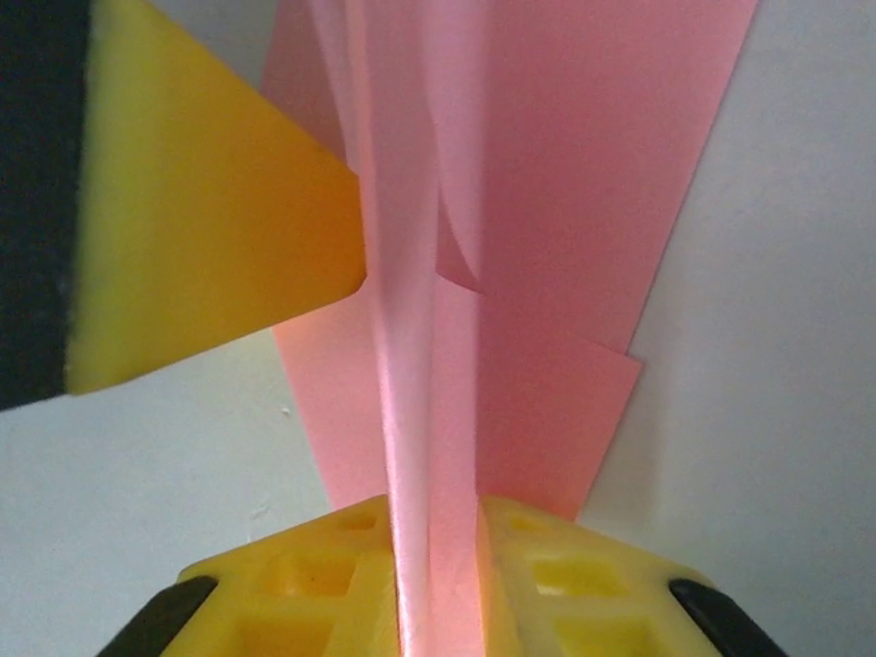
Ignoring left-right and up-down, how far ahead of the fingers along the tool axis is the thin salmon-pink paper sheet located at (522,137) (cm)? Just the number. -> 2.3
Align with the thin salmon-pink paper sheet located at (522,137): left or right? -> right
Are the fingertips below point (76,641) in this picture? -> no
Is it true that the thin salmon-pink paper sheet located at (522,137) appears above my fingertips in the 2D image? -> yes
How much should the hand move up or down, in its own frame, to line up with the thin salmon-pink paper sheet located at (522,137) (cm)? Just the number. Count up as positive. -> 6.1
